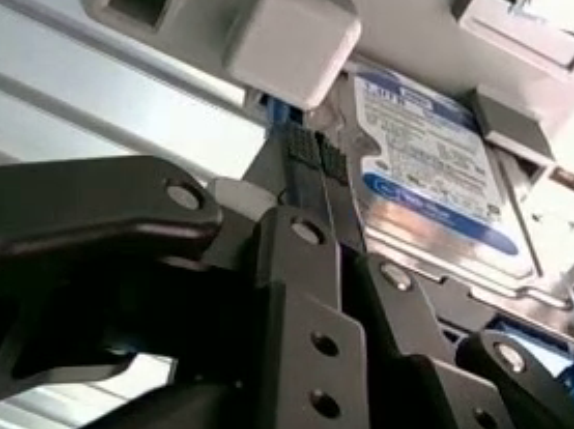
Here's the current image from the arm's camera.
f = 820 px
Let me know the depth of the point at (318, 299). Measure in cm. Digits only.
11.1
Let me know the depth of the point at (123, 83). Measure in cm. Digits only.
37.5
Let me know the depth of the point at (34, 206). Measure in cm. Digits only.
9.5
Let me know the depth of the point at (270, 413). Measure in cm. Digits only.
8.0
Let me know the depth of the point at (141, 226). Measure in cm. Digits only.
10.4
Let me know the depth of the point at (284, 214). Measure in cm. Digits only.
12.8
